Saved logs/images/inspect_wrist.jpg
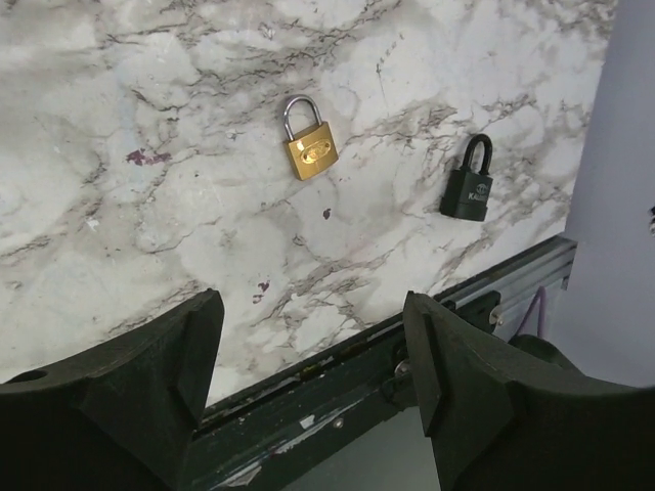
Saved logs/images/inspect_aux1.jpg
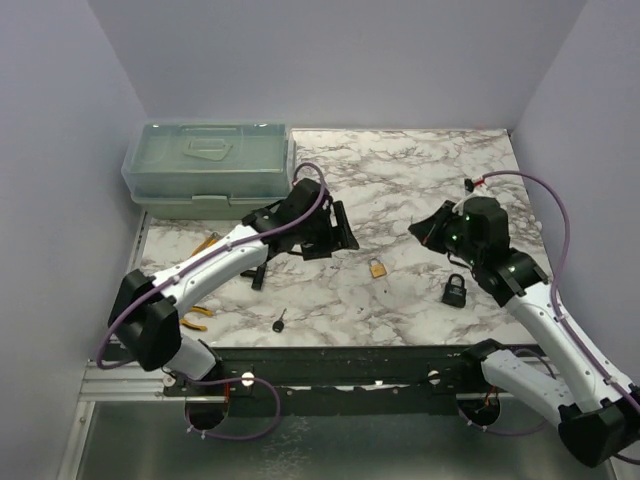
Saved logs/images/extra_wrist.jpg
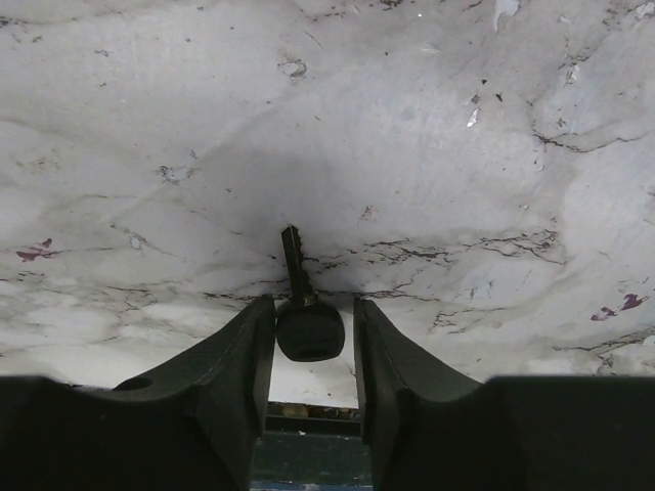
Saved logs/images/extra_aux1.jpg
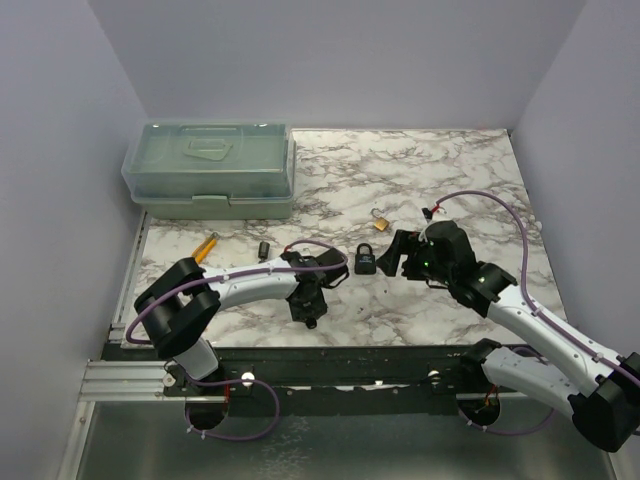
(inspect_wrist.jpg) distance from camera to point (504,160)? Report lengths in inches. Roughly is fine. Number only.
18

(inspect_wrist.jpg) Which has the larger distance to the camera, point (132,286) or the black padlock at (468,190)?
black padlock at (468,190)

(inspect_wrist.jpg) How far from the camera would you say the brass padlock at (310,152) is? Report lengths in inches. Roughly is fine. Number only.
12

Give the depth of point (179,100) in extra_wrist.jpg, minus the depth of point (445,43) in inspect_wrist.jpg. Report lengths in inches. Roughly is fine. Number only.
-10

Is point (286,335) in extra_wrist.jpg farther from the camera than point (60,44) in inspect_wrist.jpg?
no

